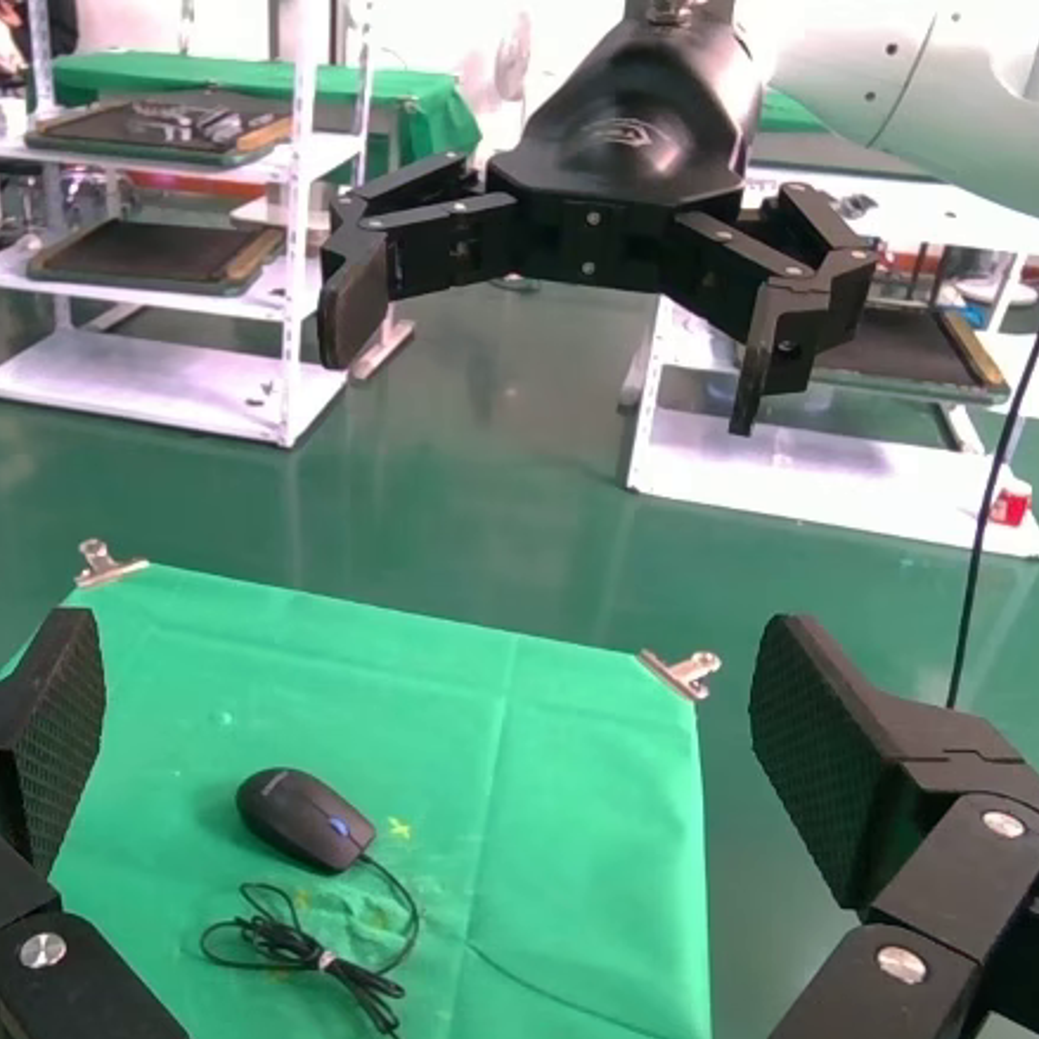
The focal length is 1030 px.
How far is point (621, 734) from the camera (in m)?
0.841
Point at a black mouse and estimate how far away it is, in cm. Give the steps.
Position in the image: (304, 817)
Edges: (246, 782), (364, 856)
Size in pixels = √((364 - 246)² + (856 - 782)²) = 139 px
Real size ≈ 9.7 cm
Distance from the camera = focal length × real size / size in pixels = 1030 × 9.7 / 139 = 71.9 cm
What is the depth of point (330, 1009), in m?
0.621
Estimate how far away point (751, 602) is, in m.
2.203
